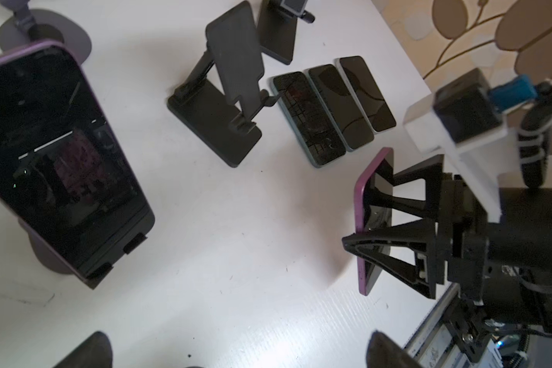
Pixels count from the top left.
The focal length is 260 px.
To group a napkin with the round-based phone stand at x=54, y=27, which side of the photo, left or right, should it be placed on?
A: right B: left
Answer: B
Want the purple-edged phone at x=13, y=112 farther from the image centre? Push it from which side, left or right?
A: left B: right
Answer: B
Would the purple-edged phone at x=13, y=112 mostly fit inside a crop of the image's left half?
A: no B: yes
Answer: B
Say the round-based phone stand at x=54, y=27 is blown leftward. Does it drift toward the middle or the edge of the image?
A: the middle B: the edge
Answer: B
